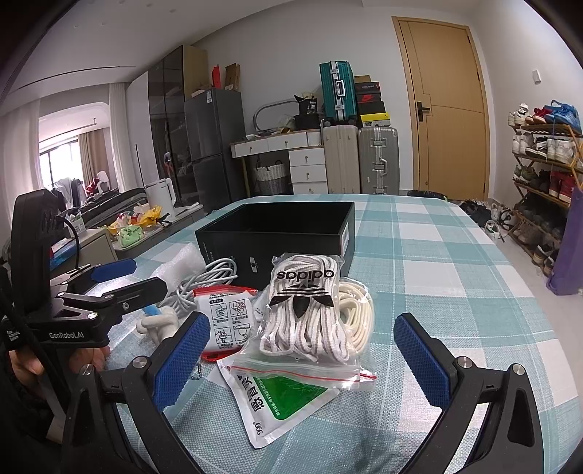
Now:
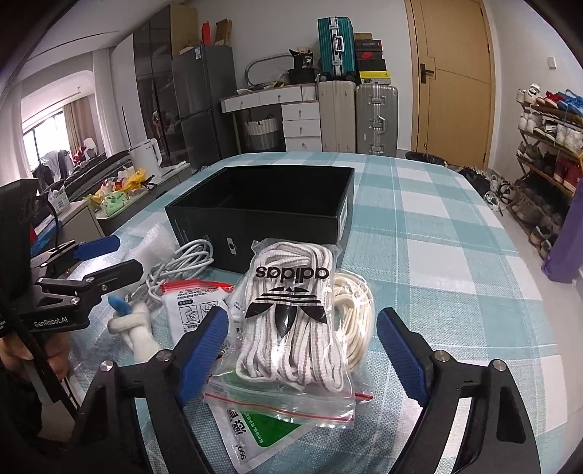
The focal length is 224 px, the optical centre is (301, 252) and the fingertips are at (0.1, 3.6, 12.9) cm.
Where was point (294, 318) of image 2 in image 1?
[308, 306]
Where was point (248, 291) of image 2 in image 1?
[270, 290]
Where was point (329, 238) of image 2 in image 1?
[334, 250]
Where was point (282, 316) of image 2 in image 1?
[298, 304]
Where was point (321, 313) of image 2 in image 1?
[329, 300]
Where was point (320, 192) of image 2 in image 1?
[326, 219]
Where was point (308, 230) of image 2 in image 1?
[317, 246]
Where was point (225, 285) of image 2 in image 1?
[250, 289]
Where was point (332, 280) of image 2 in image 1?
[337, 280]
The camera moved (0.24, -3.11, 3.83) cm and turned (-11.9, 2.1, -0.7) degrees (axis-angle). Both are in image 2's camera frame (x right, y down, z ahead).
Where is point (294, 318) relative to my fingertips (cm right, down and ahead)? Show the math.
Same point in image 1: (308, 306)
Lens distortion: small
Corrected for the turn = (308, 306) rotated by (11.9, -2.1, 0.7) degrees = (299, 258)
Parallax in y = 258 − 318 = -60 px
Pixels from centre = 258 − 252 = 6 px
Depth = (focal length × move down − pixels from centre × move ahead) ÷ parallax = (224 × (-3.11) − 6 × 3.83) ÷ (-60) = (-696.64 − 22.98) ÷ (-60) = -719.62 ÷ (-60) = 12.0 cm
Right of the camera ≈ -0.4 cm
Down from the camera ≈ 3.7 cm
Offset = (right, down, depth) − fingertips = (-0.4, 3.7, 12.0) − (0.1, 3.6, 12.9) = (-0.5, 0.1, -0.9) cm
Between the fingers? yes
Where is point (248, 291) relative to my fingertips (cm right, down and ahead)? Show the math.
Same point in image 1: (270, 290)
Lens distortion: small
Corrected for the turn = (270, 290) rotated by (11.9, -2.1, 0.7) degrees = (262, 243)
Parallax in y = 243 − 291 = -48 px
Pixels from centre = 243 − 252 = -9 px
Depth = (focal length × move down − pixels from centre × move ahead) ÷ parallax = (224 × (-3.11) − (-9) × 3.83) ÷ (-48) = (-696.64 − (-34.47)) ÷ (-48) = -662.17 ÷ (-48) = 13.8 cm
Right of the camera = (x − centre x) × depth ÷ focal length = (248 − 301) × 13.8 ÷ 224 = -3.3 cm
Down from the camera = (y − centre y) × depth ÷ focal length = (291 − 252) × 13.8 ÷ 224 = 2.4 cm
Offset = (right, down, depth) − fingertips = (-3.3, 2.4, 13.8) − (0.1, 3.6, 12.9) = (-3.4, -1.2, 0.9) cm
Between the fingers? maybe
